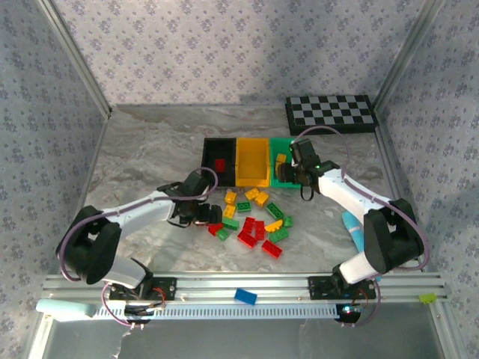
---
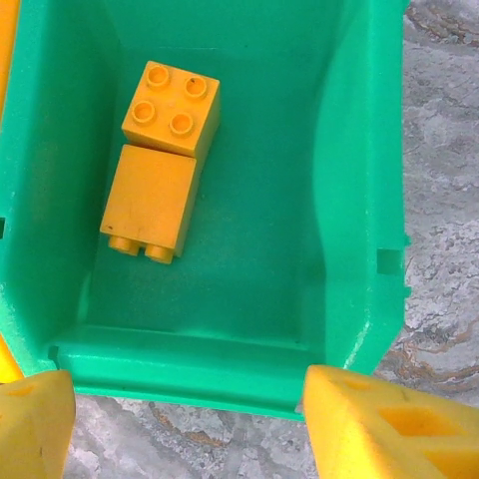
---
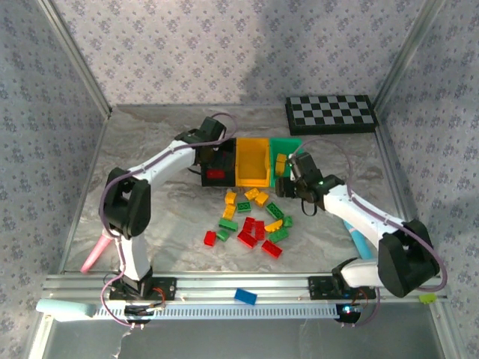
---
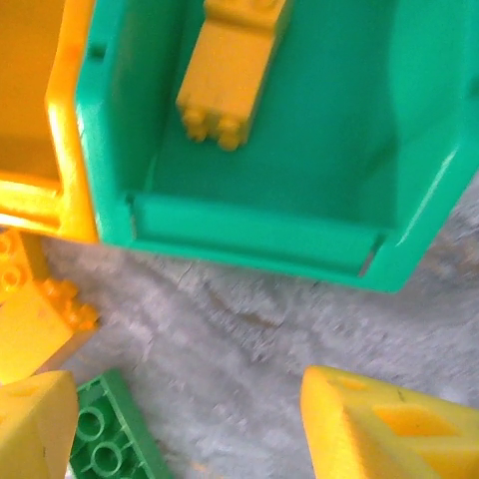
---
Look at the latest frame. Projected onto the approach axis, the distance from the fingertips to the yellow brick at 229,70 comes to 10.7 cm.
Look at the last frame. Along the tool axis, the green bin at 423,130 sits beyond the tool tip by 6.2 cm.
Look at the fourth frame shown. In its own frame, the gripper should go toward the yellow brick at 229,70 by 1.8 cm to the right and 6.7 cm up.
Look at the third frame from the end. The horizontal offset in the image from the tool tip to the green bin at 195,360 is 0.3 cm to the right.
